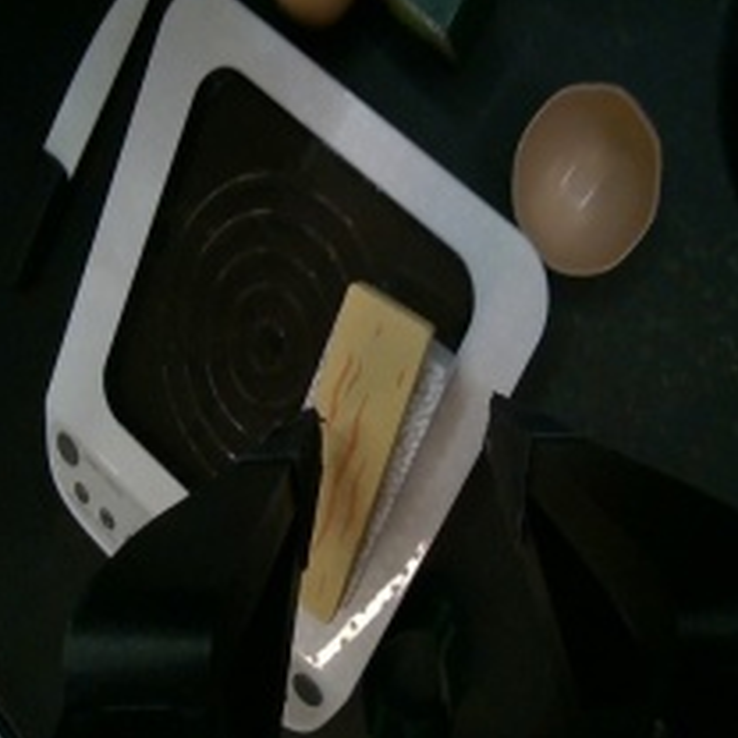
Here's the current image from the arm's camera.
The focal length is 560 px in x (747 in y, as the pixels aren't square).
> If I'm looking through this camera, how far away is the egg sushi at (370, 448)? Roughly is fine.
16 cm
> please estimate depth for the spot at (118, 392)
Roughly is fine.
24 cm
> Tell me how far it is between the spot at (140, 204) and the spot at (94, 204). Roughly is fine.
4 cm
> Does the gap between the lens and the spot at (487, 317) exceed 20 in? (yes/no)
No
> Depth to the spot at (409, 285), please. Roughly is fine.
20 cm
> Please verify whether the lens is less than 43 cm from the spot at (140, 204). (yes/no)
Yes
